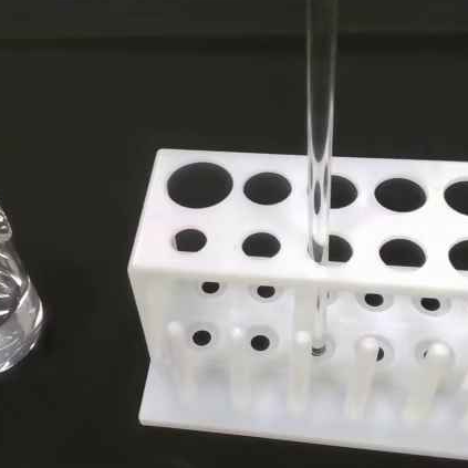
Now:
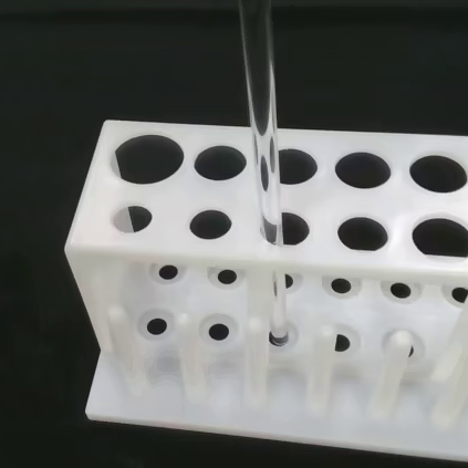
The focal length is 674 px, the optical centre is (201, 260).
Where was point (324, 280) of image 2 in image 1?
[358, 294]
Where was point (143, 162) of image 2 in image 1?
[191, 187]
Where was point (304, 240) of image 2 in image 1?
[349, 260]
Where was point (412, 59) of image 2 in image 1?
[434, 81]
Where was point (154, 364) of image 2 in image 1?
[201, 373]
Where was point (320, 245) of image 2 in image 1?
[363, 264]
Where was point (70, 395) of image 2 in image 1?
[123, 402]
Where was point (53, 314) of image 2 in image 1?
[104, 326]
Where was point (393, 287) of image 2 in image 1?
[423, 300]
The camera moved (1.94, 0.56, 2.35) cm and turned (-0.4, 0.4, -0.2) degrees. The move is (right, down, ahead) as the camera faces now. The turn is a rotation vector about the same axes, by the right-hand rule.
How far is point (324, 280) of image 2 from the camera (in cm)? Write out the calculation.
In image 1: (358, 294)
Lens distortion: small
With the camera's turn undone = (358, 294) rotated by (0.4, -0.4, 0.2) degrees = (353, 290)
Shift in x = 353 − 324 = 29 px
Pixels from centre = 353 − 201 = 152 px
Depth = (focal length × move right − pixels from centre × move ahead) ÷ shift = (674 × 1.94 − 152 × 2.35) ÷ 29 = (1307.56 − 357.2) ÷ 29 = 950.36 ÷ 29 = 32.8 cm
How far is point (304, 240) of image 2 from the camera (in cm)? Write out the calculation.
In image 1: (349, 260)
Lens distortion: small
With the camera's turn undone = (349, 260) rotated by (0.4, -0.4, 0.2) degrees = (344, 256)
Shift in x = 344 − 304 = 40 px
Pixels from centre = 344 − 201 = 143 px
Depth = (focal length × move right − pixels from centre × move ahead) ÷ shift = (674 × 1.94 − 143 × 2.35) ÷ 40 = (1307.56 − 336.05) ÷ 40 = 971.51 ÷ 40 = 24.3 cm
